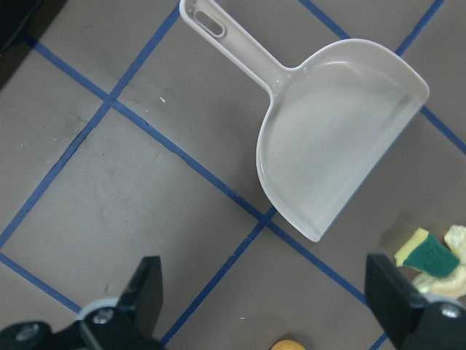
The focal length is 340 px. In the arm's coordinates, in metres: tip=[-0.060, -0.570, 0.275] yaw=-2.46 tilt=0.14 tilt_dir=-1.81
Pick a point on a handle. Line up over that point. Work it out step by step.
Handle: pixel (207, 18)
Where the gripper would land: (229, 178)
Gap right in the picture ≈ -0.021 m
Gap up in the picture ≈ 0.171 m
Picture right, in the arm's axes = (cos(yaw), sin(yaw)) = (cos(-2.46), sin(-2.46)) = (-0.777, -0.630)
Picture up, in the arm's axes = (-sin(yaw), cos(yaw)) = (0.630, -0.777)
Move = gap right * picture right + gap up * picture up = -0.021 * (-0.777, -0.630) + 0.171 * (0.630, -0.777) = (0.124, -0.120) m
New position = tip + move = (-0.060, -0.570) + (0.124, -0.120) = (0.064, -0.690) m
Distance to move = sqrt(0.124^2 + (-0.120)^2) = 0.173 m
Lined up before moving (within 0.02 m)? 0.173 >= 0.02, so no
